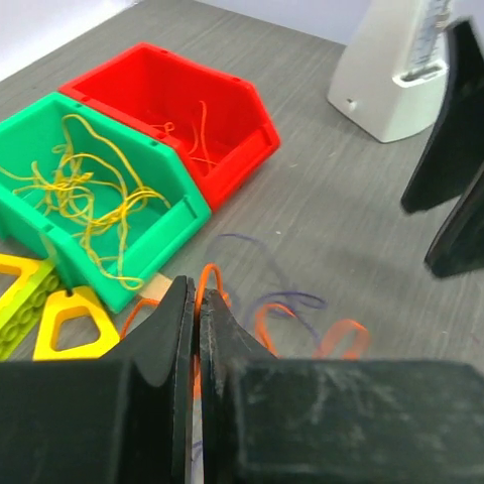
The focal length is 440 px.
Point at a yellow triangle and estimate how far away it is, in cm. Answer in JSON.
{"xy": [69, 307], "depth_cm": 33.0}
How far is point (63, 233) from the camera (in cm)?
29.4
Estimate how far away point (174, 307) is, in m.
0.115
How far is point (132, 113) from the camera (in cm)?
48.2
